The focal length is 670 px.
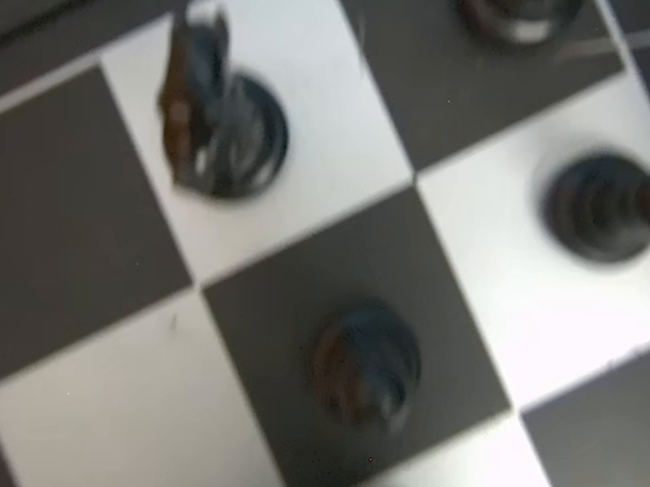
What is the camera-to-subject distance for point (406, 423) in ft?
0.330

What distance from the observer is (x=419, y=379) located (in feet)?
0.324

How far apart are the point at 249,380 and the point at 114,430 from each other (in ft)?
0.070

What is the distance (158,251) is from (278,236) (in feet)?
0.059

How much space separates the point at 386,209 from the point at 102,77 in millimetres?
46

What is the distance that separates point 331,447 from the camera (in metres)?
0.100

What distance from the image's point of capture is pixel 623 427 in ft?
0.328

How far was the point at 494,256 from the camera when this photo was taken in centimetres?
10.0

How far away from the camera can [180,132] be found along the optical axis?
72 millimetres

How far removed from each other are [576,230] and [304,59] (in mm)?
46

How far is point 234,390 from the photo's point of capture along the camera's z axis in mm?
100

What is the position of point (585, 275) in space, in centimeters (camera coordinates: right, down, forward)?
(3.8, 0.4, 9.9)

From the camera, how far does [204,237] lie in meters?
0.100

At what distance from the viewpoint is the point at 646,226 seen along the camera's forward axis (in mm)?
79

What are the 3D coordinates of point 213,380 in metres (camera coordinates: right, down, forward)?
(-0.017, 0.019, 0.100)

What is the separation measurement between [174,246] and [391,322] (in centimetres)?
3.4

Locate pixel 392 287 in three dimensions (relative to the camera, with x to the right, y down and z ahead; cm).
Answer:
(1.0, 0.6, 10.0)

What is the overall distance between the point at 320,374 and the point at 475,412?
2.4cm
